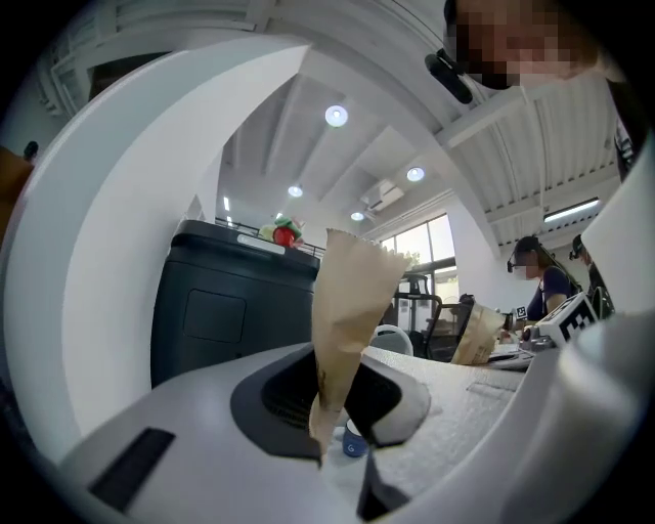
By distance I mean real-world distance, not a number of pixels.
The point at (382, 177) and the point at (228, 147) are five hundred sixty centimetres apart.
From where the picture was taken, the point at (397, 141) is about three hundred seventy centimetres away.
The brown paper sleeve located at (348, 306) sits seven centimetres from the camera.
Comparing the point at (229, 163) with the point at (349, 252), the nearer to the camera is the point at (349, 252).
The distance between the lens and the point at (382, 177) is five hundred three centimetres.
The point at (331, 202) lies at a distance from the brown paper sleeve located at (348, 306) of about six hundred ninety-six centimetres.
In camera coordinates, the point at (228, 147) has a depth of four hundred thirteen centimetres.
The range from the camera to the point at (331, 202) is six hundred forty-nine centimetres.
